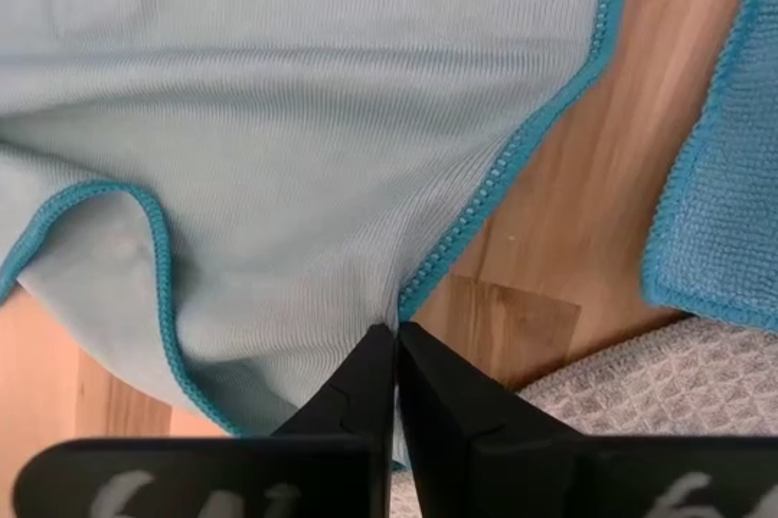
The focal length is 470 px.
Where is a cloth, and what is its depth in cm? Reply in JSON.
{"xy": [723, 268], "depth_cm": 11.9}
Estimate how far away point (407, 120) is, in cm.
13.6
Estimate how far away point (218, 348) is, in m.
0.160
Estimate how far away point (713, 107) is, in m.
0.116
